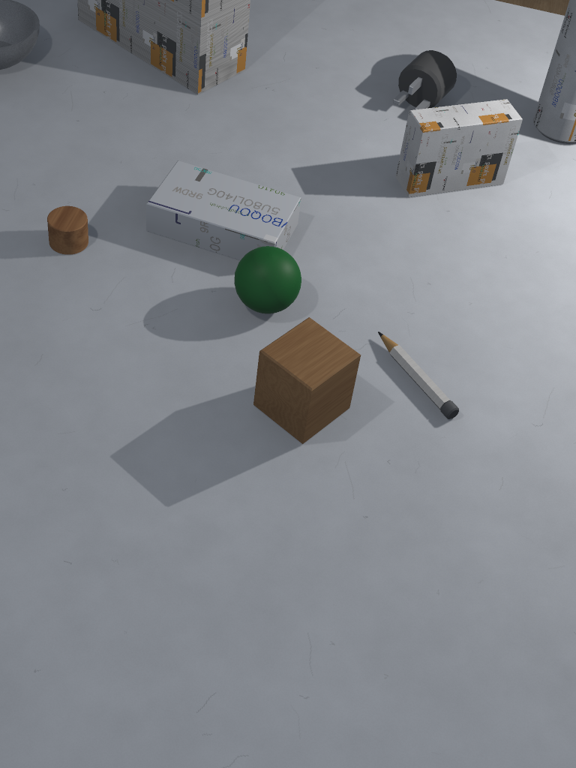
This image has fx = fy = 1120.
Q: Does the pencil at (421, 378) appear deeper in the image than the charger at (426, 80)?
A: No
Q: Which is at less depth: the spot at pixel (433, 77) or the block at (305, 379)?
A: block at (305, 379)
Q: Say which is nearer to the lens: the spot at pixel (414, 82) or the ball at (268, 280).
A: ball at (268, 280)
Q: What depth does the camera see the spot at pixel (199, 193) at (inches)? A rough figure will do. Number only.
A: 34
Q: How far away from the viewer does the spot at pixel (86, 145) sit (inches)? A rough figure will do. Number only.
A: 37
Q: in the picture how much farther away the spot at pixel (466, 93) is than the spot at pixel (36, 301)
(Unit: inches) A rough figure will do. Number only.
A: 9
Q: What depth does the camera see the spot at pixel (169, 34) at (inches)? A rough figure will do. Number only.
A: 39
